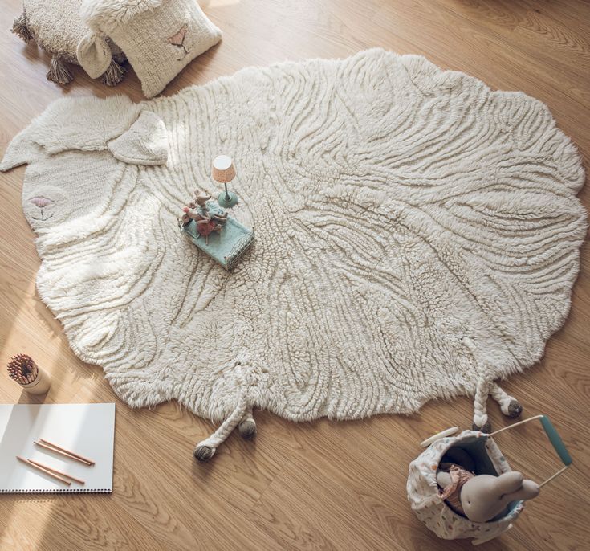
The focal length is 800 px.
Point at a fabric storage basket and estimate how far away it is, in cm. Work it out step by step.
Position in the image: (483, 465)
Edge pixels: (414, 510), (555, 431)
Span in pixels = √((555 − 414)² + (510 − 431)²) = 162 px
Real span ≈ 41.3 cm
Depth = focal length × real span / span in pixels = 800 × 41.3 / 162 = 204.0 cm
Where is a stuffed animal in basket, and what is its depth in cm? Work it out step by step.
Position in the image: (480, 488)
Edge pixels: (437, 478), (535, 496)
Span in pixels = √((535 − 437)² + (496 − 478)²) = 100 px
Real span ≈ 24.3 cm
Depth = focal length × real span / span in pixels = 800 × 24.3 / 100 = 194.4 cm
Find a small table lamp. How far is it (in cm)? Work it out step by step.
Position in the image: (223, 177)
Edge pixels: (221, 155), (229, 208)
Span in pixels = √((229 − 221)² + (208 − 155)²) = 54 px
Real span ≈ 14.8 cm
Depth = focal length × real span / span in pixels = 800 × 14.8 / 54 = 219.3 cm
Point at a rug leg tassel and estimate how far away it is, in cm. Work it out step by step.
Position in the image: (221, 432)
Edge pixels: (197, 459), (247, 405)
Span in pixels = √((247 − 197)² + (459 − 405)²) = 74 px
Real span ≈ 20.3 cm
Depth = focal length × real span / span in pixels = 800 × 20.3 / 74 = 219.5 cm
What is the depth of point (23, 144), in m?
2.600
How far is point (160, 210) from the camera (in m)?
2.494
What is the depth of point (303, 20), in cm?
286.1
